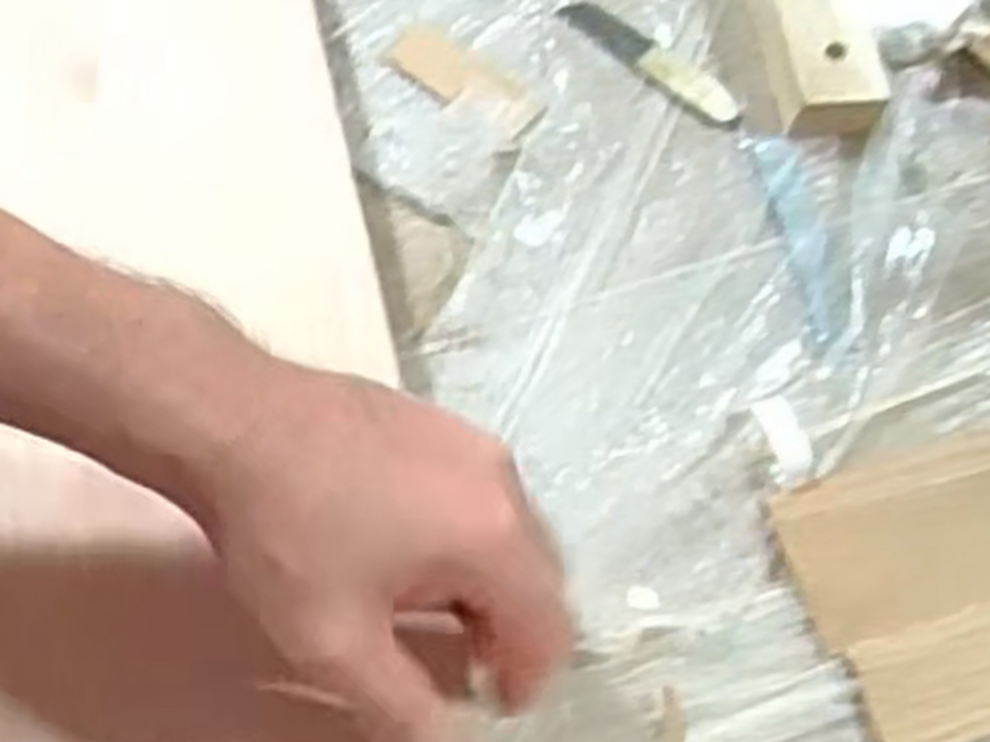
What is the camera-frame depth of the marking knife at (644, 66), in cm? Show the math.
Opposite edges: (562, 5), (741, 123)
Actual size across the view ≈ 9.8 cm
Apparent size = √((741 - 562)² + (123 - 5)²) = 214 px
Focal length ≈ 1280 px
Depth = focal length · actual size / apparent size = 1280 · 9.8 / 214 = 58.6 cm
